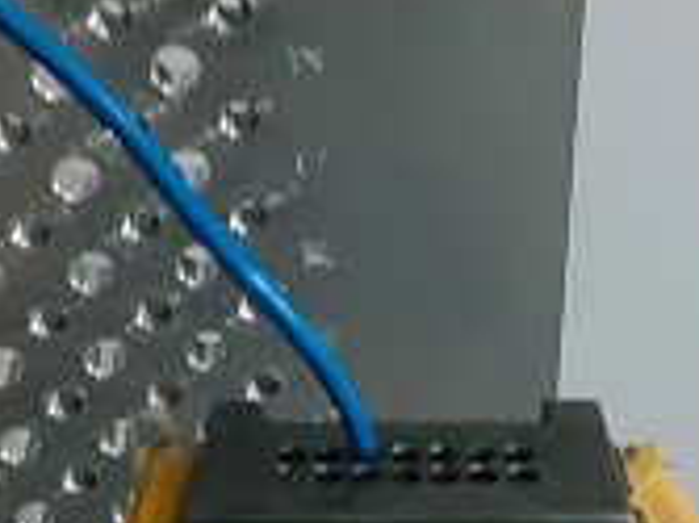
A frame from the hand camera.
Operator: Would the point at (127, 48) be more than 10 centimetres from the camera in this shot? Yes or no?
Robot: Yes.
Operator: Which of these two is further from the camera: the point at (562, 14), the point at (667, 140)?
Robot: The point at (667, 140).
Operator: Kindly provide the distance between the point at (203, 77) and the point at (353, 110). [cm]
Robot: Approx. 2.8 centimetres.
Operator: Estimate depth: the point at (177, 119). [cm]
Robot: Approx. 22.7 centimetres.
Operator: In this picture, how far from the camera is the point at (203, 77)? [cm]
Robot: Approx. 22.4 centimetres.
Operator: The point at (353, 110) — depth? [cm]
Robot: Approx. 23.0 centimetres.
